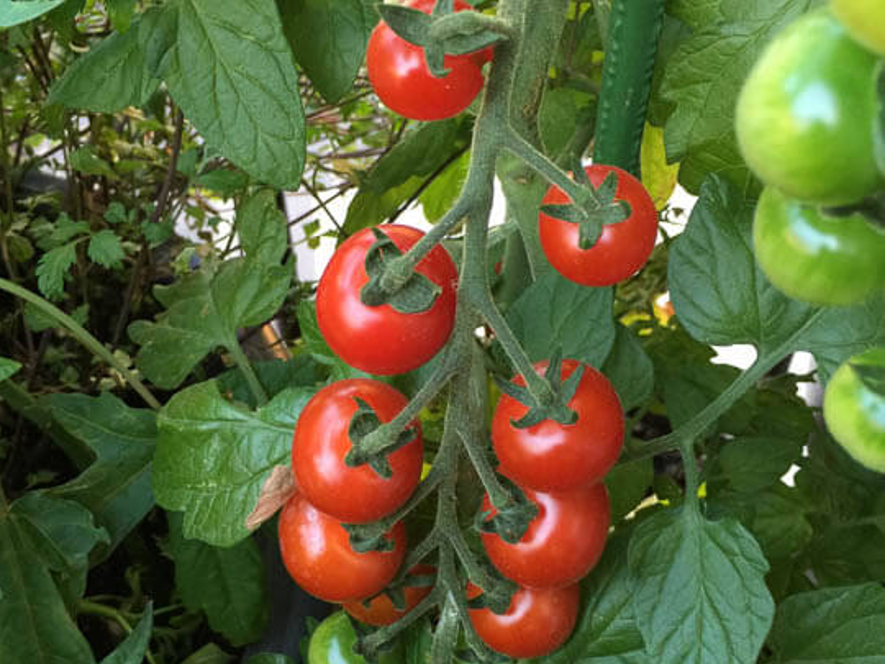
Point (720, 230) lies at roughly 33.6 centimeters from the camera.
The green stem seen at (56, 322) is more remote from the camera than the clustered tomato bunch seen at (525, 430) by 14.4 centimeters.
The distance between the lens and point (464, 305) is 30.0 centimeters.
Between the ripe red tomato seen at (384, 322) and point (20, 613), the more distant from the lens is point (20, 613).
Measured from the camera, the serrated green leaf seen at (730, 35) is 32.7 centimeters away.
